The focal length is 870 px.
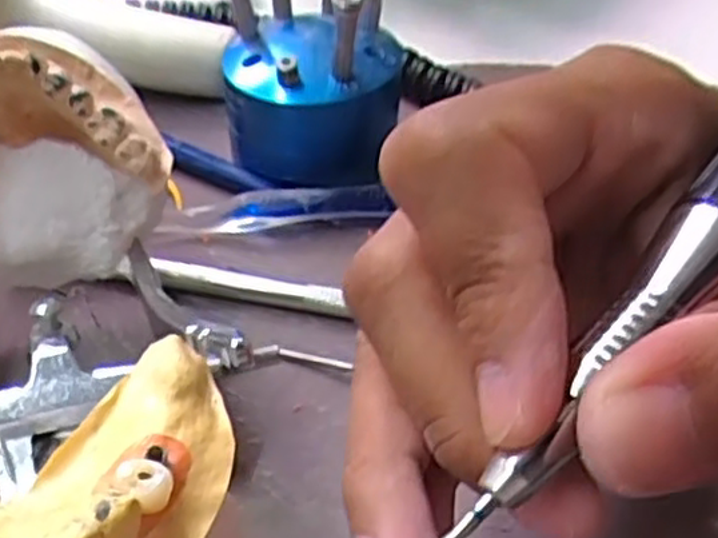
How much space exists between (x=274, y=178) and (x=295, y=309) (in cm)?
5.9

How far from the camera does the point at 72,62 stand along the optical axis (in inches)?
8.81

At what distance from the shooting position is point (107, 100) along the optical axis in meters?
0.229

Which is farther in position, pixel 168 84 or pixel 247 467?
pixel 168 84

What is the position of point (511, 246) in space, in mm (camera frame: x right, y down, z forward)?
(21, -3, 123)

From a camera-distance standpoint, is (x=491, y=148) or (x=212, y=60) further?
(x=212, y=60)

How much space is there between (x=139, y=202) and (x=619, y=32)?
1.027ft

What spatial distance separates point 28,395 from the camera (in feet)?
0.616

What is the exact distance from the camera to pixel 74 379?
0.190m

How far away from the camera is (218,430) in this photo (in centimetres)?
15.2

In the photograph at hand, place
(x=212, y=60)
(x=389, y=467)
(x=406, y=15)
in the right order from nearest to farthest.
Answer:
1. (x=389, y=467)
2. (x=212, y=60)
3. (x=406, y=15)

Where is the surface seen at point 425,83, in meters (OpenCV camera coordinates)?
(0.024, -0.068, 0.330)

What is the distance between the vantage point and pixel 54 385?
0.189 meters

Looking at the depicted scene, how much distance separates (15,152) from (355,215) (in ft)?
0.355

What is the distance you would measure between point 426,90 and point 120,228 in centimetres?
14.1

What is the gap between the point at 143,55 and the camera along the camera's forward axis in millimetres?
326

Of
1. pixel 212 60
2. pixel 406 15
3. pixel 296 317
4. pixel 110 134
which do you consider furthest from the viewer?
pixel 406 15

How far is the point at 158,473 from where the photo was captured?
0.419ft

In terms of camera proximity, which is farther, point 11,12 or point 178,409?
point 11,12

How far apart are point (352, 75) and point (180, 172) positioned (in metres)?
0.069

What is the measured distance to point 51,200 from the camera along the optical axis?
22.5 centimetres

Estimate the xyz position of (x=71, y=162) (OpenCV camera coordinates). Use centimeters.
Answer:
(-7.6, -2.8, 22.4)
